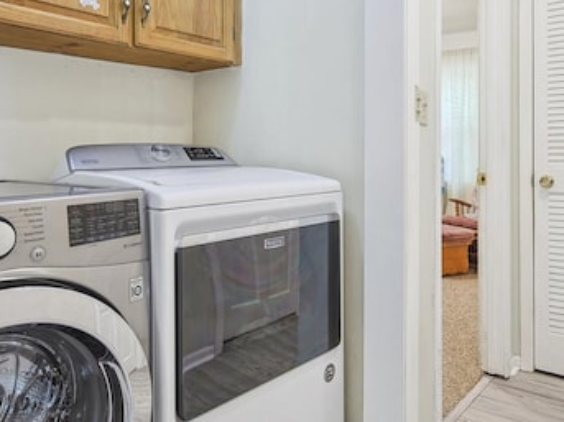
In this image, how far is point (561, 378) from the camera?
7.72ft

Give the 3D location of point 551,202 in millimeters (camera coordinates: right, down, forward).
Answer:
(1275, -41, 2294)

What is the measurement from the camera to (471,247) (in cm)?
458

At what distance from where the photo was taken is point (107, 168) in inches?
63.8

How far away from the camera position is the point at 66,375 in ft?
3.83

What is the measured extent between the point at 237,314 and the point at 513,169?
5.41 ft

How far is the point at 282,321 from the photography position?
1491 millimetres

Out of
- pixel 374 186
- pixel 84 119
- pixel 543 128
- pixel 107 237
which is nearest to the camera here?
pixel 107 237

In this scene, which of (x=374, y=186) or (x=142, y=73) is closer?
(x=374, y=186)

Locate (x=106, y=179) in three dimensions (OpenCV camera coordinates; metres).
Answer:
(-0.47, -0.09, 1.37)

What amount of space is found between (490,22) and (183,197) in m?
1.80

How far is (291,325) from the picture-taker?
1515mm

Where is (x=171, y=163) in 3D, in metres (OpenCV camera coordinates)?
(-0.38, -0.17, 1.77)

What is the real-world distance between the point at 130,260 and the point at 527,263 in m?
1.94

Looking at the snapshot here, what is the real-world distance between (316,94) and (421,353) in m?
0.91

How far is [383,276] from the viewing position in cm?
152

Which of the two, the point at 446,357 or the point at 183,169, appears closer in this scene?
the point at 183,169

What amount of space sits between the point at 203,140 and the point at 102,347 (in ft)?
3.83

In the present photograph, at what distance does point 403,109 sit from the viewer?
1.41 meters

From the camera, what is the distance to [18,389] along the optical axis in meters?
1.15

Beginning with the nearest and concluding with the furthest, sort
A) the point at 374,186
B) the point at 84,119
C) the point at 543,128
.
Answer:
the point at 374,186
the point at 84,119
the point at 543,128

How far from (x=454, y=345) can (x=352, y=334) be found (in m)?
1.30

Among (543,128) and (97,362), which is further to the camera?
(543,128)
